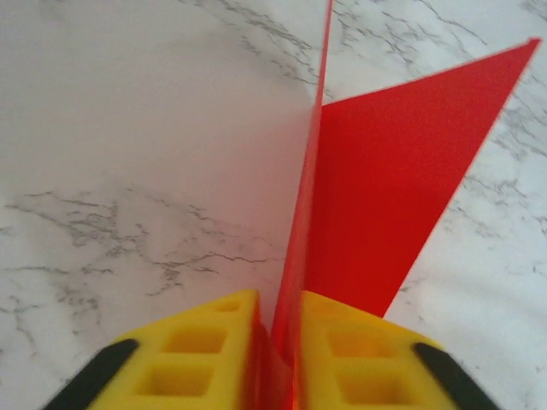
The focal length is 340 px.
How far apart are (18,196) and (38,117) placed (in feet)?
0.107

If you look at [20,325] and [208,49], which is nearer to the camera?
[20,325]

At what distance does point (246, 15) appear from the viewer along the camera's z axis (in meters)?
0.165

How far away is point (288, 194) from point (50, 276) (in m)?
0.099

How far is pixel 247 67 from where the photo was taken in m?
0.159

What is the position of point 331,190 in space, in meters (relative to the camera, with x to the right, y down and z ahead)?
(0.026, -0.006, 0.148)

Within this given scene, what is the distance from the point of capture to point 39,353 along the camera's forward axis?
0.117m

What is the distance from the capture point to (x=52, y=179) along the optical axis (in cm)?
12.8

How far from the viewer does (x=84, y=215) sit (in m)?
0.129

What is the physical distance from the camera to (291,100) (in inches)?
6.38

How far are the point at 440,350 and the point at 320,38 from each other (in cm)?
15.9

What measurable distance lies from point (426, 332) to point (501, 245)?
0.067m

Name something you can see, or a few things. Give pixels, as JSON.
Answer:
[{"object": "paper", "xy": [402, 171]}]

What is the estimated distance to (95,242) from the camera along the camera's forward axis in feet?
0.420

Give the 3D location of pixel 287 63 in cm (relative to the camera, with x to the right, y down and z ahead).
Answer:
(0.8, -6.9, 16.6)

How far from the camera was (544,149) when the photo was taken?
0.202 meters

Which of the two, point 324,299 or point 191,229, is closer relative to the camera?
point 324,299
